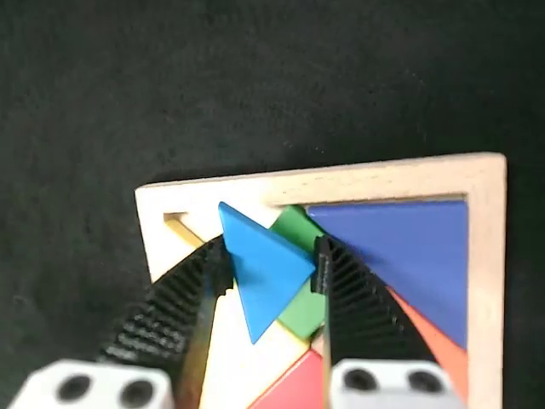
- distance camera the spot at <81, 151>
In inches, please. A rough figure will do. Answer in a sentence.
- The spot at <81, 151> lies at roughly 6 inches from the camera.
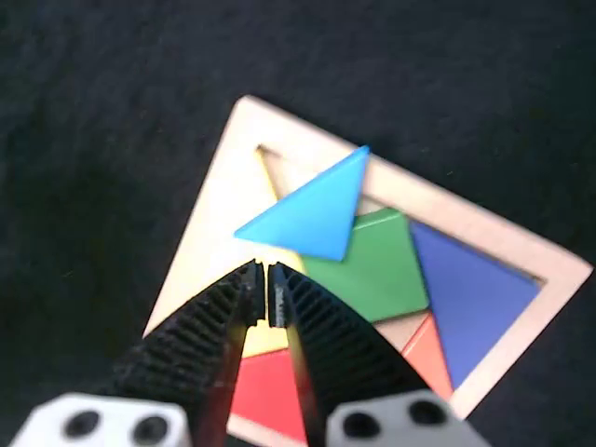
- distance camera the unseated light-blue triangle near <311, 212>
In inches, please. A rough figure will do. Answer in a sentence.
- The unseated light-blue triangle near <311, 212> lies at roughly 5 inches from the camera.
